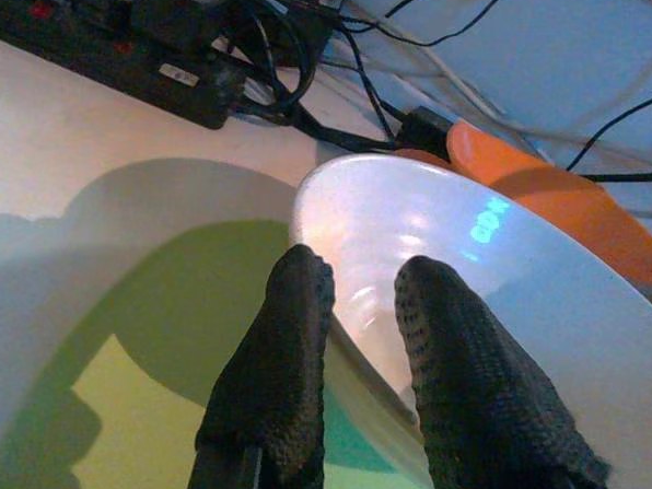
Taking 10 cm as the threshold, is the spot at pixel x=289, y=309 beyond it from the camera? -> no
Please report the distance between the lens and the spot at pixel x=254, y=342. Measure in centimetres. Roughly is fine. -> Close to 7 cm.
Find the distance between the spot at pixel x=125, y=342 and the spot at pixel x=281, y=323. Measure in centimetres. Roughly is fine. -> Somewhere around 11 cm.
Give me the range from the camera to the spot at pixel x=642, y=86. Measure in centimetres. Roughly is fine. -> The camera is 39 cm from the spot at pixel x=642, y=86.
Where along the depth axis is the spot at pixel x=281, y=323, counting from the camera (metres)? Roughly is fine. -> Roughly 0.07 m.
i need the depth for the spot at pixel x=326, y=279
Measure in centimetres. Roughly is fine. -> Depth: 10 cm.
